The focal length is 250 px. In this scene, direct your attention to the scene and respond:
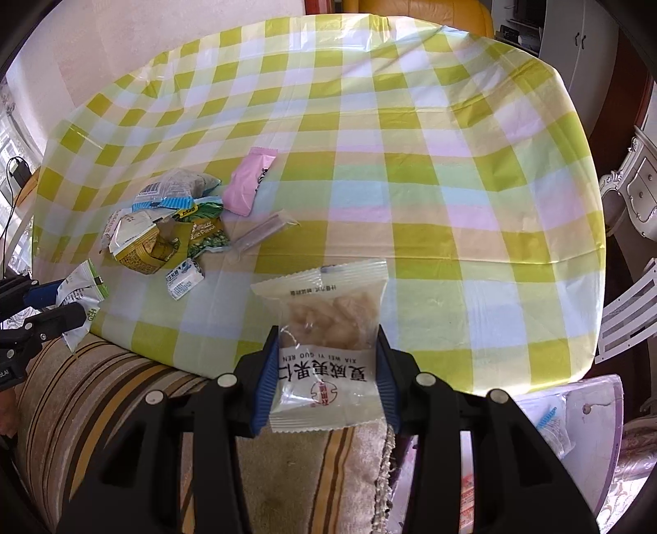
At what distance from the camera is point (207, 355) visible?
0.169 meters

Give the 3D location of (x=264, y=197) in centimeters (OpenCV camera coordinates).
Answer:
(-6.4, -7.4, 24.5)

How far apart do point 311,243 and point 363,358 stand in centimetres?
12.6

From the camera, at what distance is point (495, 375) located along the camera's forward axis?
144 millimetres

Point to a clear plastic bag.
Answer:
[554,417]

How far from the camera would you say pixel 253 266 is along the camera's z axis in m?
0.204

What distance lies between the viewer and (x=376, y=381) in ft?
0.334

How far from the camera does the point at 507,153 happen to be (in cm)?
22.0

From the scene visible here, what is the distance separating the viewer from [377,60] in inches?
13.75

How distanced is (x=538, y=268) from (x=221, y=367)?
11.42 inches

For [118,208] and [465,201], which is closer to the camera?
[465,201]

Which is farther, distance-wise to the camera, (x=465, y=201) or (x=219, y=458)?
(x=465, y=201)

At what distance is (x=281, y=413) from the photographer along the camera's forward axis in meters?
0.103

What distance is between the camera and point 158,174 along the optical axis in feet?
0.989

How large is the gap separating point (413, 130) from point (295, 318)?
11.77 inches

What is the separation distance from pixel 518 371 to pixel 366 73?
1.606 feet

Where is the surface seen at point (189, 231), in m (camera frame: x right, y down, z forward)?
(-0.143, -0.040, 0.232)

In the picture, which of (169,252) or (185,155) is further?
(185,155)
